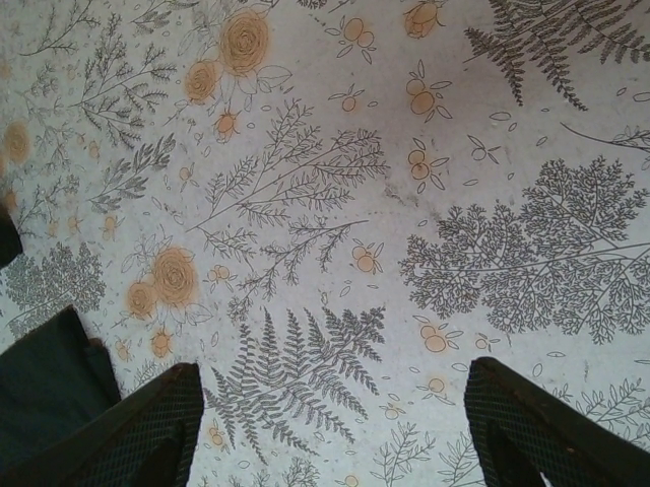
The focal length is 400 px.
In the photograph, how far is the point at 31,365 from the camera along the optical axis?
345 millimetres

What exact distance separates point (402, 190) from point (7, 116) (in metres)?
0.38

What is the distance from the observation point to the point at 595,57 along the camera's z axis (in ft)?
0.59

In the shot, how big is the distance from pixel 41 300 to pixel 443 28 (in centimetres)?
39.9

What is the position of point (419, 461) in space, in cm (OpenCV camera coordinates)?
(5.5, 12.5, 22.9)

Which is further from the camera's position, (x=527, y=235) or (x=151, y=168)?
(x=151, y=168)

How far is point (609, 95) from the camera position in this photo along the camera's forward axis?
180 mm

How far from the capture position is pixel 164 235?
297mm

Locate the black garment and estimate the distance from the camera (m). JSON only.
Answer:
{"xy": [46, 391], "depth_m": 0.341}

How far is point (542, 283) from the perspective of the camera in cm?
19.7

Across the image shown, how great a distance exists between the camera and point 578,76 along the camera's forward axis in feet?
0.60

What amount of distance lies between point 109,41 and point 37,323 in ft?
0.86

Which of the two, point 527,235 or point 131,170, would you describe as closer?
point 527,235

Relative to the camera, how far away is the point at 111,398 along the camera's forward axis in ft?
1.06

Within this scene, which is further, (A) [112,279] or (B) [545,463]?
(A) [112,279]

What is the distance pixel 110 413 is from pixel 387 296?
0.586 ft

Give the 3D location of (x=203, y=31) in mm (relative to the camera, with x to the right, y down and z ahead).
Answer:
(-84, -148, 269)

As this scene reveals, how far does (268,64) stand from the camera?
0.822 ft
